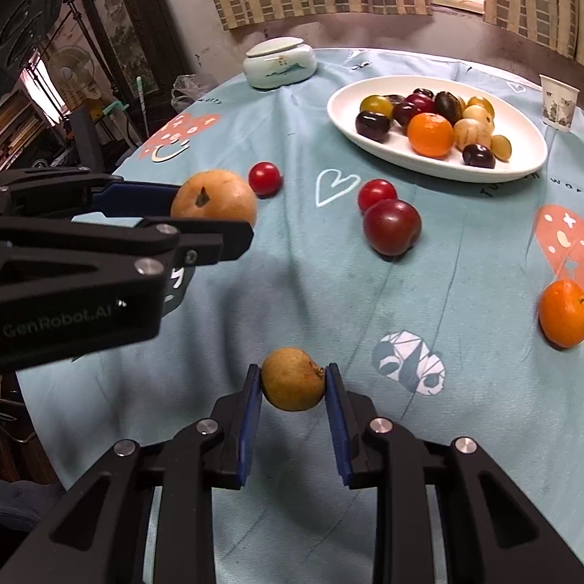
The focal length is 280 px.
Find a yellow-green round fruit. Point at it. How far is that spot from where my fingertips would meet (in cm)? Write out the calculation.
Where the fingertips would meet: at (297, 379), depth ≈ 12.9 cm
Yellow-green round fruit: at (292, 379), depth ≈ 10.6 cm
Forward = object depth - fingertip depth = 10.6 - 12.9 = -2.3 cm
Right of the fingertips ≈ -0.2 cm
Down from the fingertips ≈ -0.7 cm
Total distance = sqrt(forward^2 + right^2 + down^2) = sqrt((-2.3)^2 + (-0.2)^2 + (-0.7)^2) = 2.4 cm
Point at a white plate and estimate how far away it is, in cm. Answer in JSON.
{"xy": [343, 107], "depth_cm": 27.6}
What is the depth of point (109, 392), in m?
0.184
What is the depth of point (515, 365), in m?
0.134
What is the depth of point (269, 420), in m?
0.154
